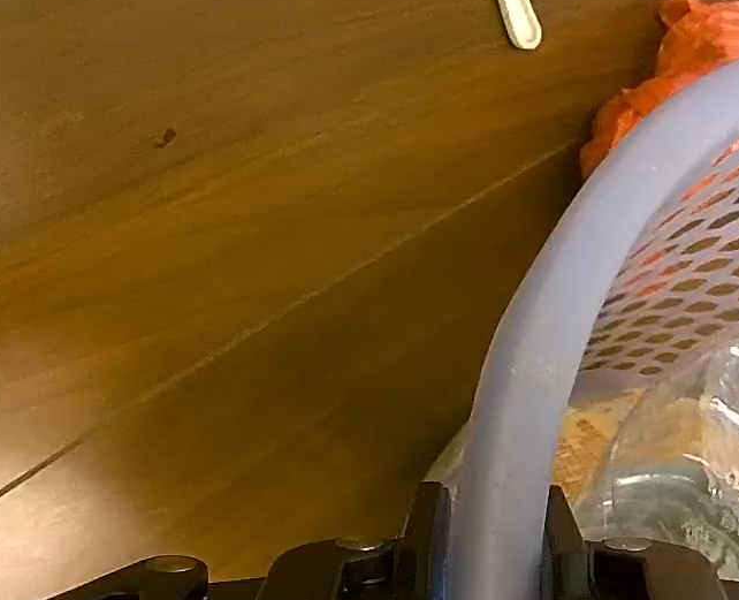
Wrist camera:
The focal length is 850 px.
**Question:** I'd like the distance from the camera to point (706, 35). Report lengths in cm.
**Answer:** Maybe 33.7 centimeters.

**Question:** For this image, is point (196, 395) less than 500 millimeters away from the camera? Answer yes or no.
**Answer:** Yes

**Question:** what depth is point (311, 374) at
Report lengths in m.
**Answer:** Its depth is about 0.271 meters.

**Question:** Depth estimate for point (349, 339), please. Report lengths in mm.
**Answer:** Somewhere near 278 millimeters.

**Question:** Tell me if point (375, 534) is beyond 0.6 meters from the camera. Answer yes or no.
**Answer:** No

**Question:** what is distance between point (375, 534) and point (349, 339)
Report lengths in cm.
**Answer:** I'd say 7.2 centimeters.

